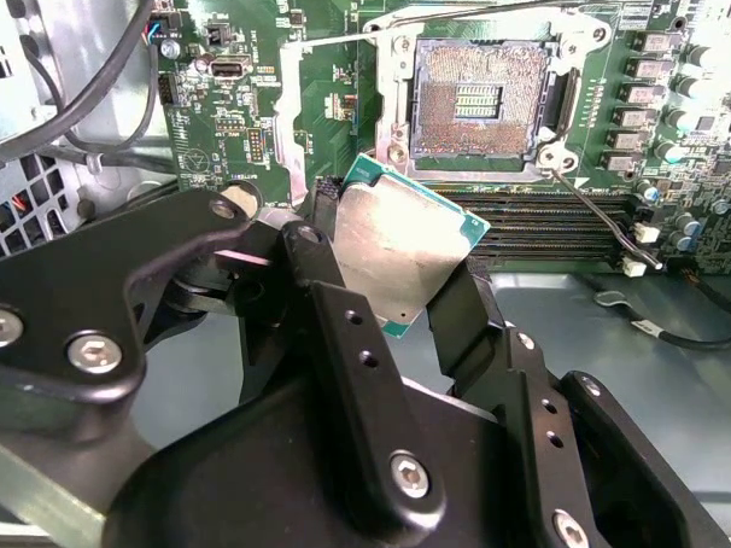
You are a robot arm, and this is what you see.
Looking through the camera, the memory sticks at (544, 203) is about 24 centimetres away.
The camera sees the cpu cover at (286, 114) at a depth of 22 centimetres.
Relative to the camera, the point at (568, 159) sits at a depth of 23 centimetres.
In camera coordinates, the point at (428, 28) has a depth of 19 centimetres.
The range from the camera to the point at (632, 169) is 23 centimetres.
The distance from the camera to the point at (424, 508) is 6 centimetres.
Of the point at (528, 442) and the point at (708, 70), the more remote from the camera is the point at (708, 70).
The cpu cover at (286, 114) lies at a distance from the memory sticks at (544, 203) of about 13 centimetres.
